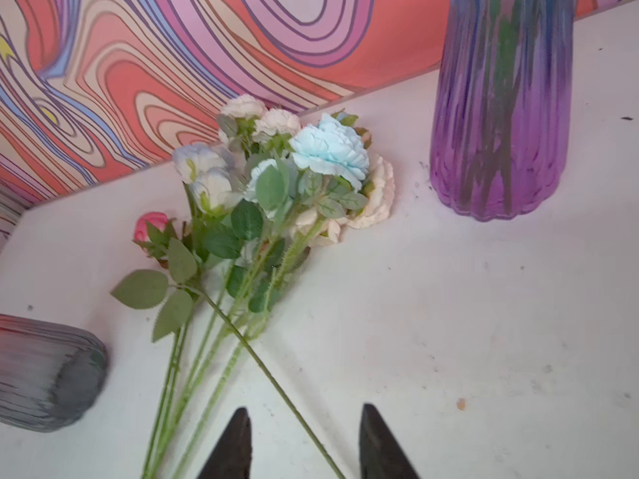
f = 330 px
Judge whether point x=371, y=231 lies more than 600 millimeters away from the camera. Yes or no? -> No
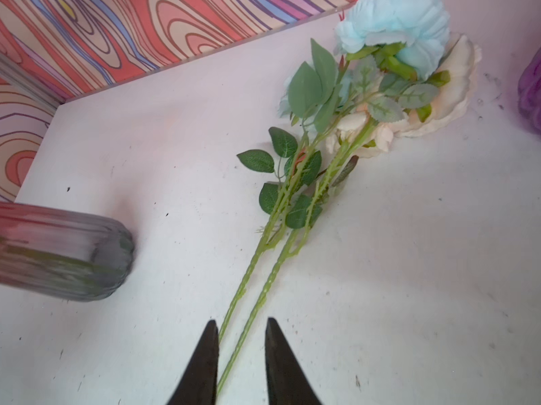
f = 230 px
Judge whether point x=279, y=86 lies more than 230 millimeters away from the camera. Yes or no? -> Yes
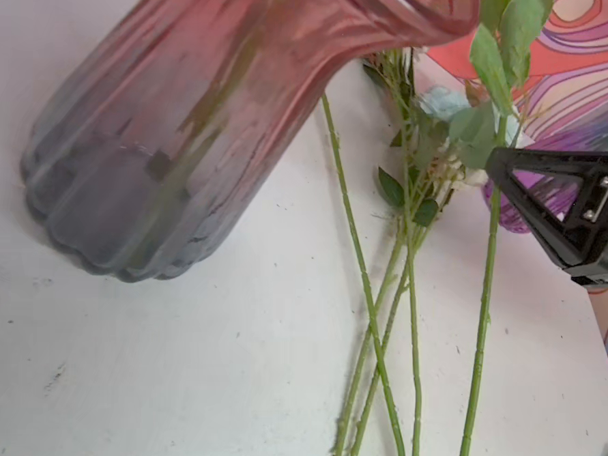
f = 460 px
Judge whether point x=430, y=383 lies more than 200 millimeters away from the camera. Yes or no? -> Yes
